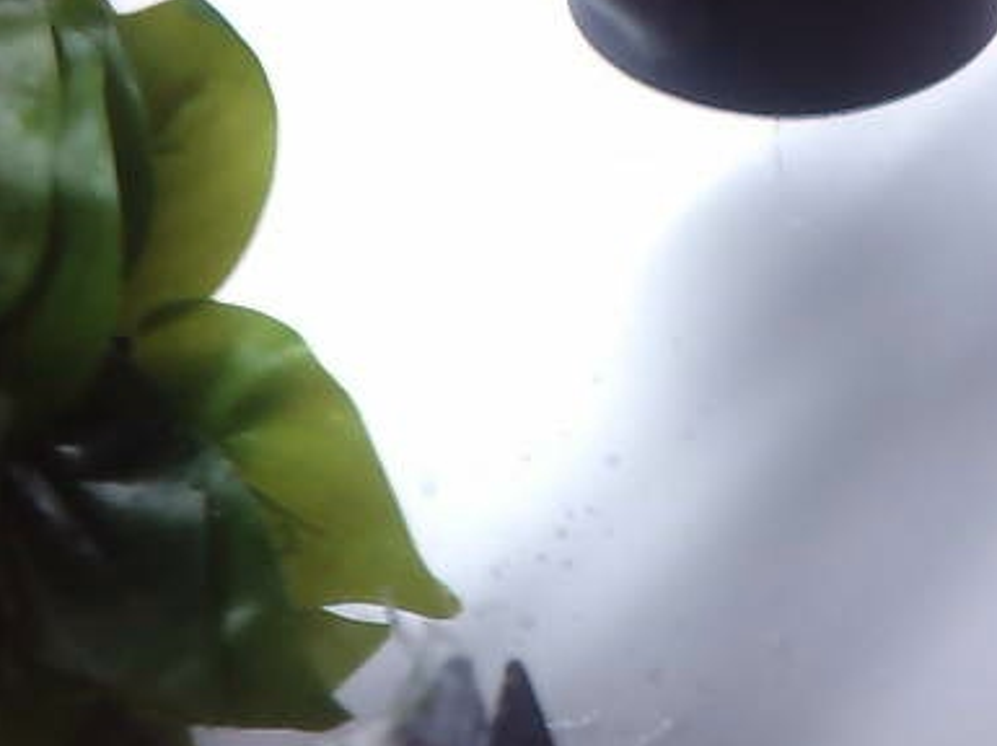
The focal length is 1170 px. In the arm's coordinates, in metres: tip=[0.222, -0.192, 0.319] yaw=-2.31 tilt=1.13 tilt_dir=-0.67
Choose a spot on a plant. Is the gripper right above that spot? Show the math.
Plant: pixel (68, 503)
Going straight down, the gripper lands: below the picture
Gap right in the picture ~ -0.087 m
Gap up in the picture ~ 0.051 m
Picture right, in the arm's axes = (cos(yaw), sin(yaw)) = (cos(-2.31), sin(-2.31)) = (-0.674, -0.739)
Picture up, in the arm's axes = (-sin(yaw), cos(yaw)) = (0.739, -0.674)
Move = gap right * picture right + gap up * picture up = -0.087 * (-0.674, -0.739) + 0.051 * (0.739, -0.674) = (0.096, 0.030) m
Goal = tip + move = (0.222, -0.192) + (0.096, 0.030) = (0.318, -0.162) m
Distance to move = sqrt(0.096**2 + 0.030**2) = 0.101 m
Lined up (within 0.02 m)? 0.101 >= 0.02, so no
